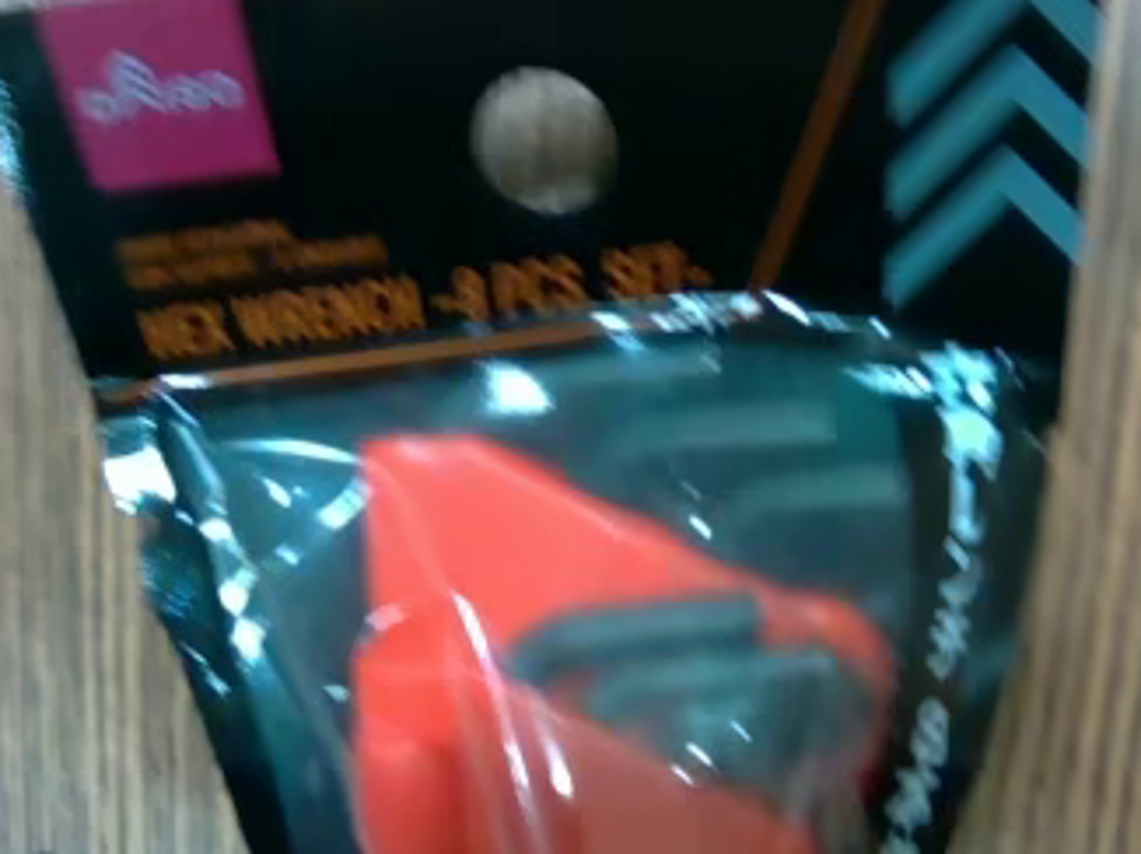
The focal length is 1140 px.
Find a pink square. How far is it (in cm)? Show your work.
Pixel: (148, 54)
Edges: (65, 102), (253, 77)
Span in pixels = √((253 − 65)² + (102 − 77)²) = 190 px
Real span ≈ 1.4 cm
Distance from the camera = focal length × real span ÷ span in pixels = 1140 × 1.4 ÷ 190 = 8.4 cm
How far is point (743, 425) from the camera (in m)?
0.090
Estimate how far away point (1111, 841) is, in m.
0.098
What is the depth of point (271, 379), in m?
0.094
